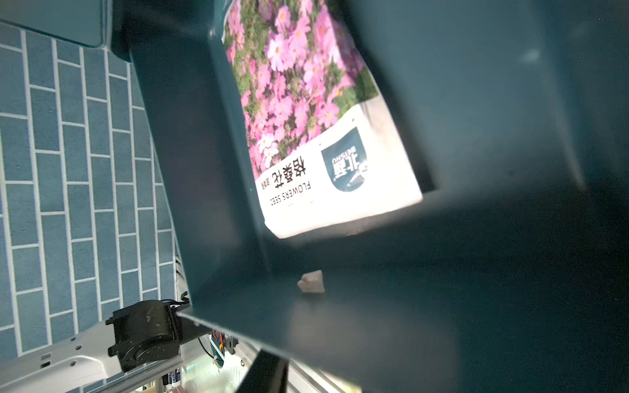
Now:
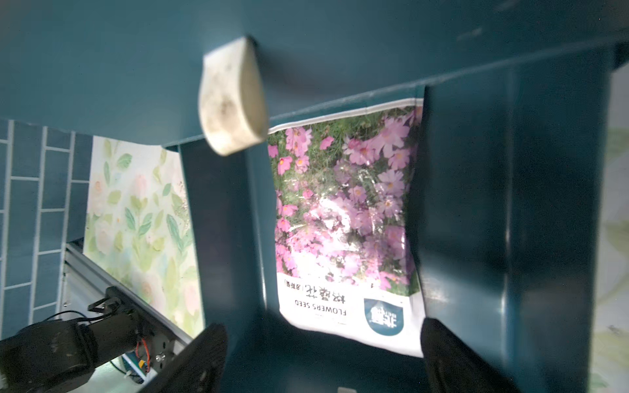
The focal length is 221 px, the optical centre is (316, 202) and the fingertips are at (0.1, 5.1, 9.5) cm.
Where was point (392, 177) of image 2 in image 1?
out of view
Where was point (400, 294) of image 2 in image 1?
[348, 107]
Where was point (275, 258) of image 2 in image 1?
[251, 166]
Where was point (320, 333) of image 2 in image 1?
[304, 235]
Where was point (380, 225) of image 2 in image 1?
[309, 34]
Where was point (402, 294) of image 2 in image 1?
[350, 106]
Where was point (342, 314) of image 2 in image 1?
[307, 188]
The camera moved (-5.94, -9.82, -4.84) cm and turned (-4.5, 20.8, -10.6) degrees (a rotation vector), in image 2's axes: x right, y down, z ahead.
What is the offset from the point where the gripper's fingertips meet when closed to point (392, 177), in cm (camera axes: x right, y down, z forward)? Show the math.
Match in image 1: out of view, so can't triangulate
Estimated depth ~ 12.9 cm
Right of the camera = (x - centre x) * depth / focal length = (392 - 316) * 12.9 / 221 = 4.4 cm
Down from the camera = (y - centre y) * depth / focal length = (177 - 202) * 12.9 / 221 = -1.5 cm
Offset = (right, down, depth) - fingertips = (4.4, -1.5, 12.9) - (0.1, 5.1, 9.5) = (4.3, -6.6, 3.4) cm
Between the fingers? no
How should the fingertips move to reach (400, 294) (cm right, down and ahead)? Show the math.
Match in image 1: (348, 107)
Lens distortion: small
Corrected for the turn = (348, 107) rotated by (4.5, -20.8, 10.6) degrees = (286, 86)
Shift in y = 86 - 294 = -208 px
Pixels from centre = 86 - 202 = -116 px
Depth = (focal length * move down - pixels from centre * move ahead) / shift = (221 * (-9.82) - (-116) * (-4.84)) / (-208) = (-2170.22 - 561.44) / (-208) = -2731.66 / (-208) = 13.1 cm
Right of the camera ~ 5.0 cm
Down from the camera ~ 5.1 cm
Offset = (right, down, depth) - fingertips = (5.0, 5.1, 13.1) - (0.1, 5.1, 9.5) = (4.9, 0.0, 3.6) cm
Between the fingers? no
